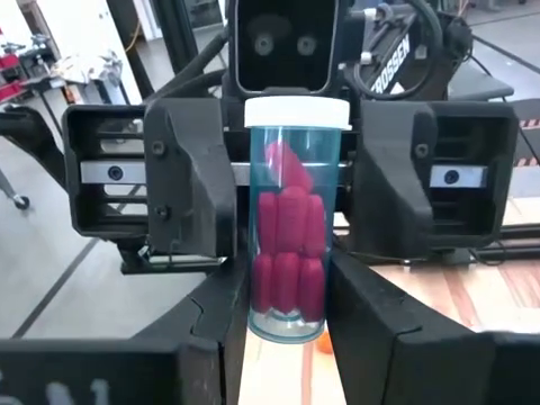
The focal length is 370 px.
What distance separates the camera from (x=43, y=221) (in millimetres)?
2757

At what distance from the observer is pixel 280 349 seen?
0.579 m

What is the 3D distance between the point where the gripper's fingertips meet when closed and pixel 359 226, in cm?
3.6

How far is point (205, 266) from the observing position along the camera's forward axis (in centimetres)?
76.2

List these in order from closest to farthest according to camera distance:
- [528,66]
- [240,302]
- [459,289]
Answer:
[240,302] → [459,289] → [528,66]

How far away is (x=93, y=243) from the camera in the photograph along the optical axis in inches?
93.79

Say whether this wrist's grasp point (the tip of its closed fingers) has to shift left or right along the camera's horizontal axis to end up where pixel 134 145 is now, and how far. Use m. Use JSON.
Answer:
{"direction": "left", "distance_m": 0.065}

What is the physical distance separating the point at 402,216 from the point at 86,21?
4427 mm

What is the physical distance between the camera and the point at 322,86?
6.89 inches

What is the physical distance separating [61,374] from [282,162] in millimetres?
64

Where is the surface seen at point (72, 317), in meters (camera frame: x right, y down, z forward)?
(-1.036, 0.605, 1.842)

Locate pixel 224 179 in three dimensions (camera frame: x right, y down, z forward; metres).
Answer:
(-0.012, -0.006, 0.092)

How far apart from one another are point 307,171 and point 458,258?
672mm

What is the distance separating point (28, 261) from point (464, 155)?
2783 millimetres

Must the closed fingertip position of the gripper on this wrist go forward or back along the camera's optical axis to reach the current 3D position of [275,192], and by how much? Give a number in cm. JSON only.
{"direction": "back", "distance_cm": 1.9}

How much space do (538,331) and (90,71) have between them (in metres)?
3.734

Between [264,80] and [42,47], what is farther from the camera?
[42,47]

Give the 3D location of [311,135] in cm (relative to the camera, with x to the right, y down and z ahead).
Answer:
(0.9, -1.6, 8.7)

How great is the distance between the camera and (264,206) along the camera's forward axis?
0.091m

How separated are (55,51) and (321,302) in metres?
4.623

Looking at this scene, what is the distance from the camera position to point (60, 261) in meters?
2.274

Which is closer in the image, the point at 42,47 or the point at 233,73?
the point at 233,73

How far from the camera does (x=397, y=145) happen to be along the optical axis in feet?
0.409

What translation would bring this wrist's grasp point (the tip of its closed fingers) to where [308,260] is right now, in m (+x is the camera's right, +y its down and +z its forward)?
(0.006, -0.004, -0.017)

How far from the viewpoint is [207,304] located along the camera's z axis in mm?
71

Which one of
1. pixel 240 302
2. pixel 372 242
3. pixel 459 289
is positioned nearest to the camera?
pixel 240 302

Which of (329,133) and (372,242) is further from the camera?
(372,242)
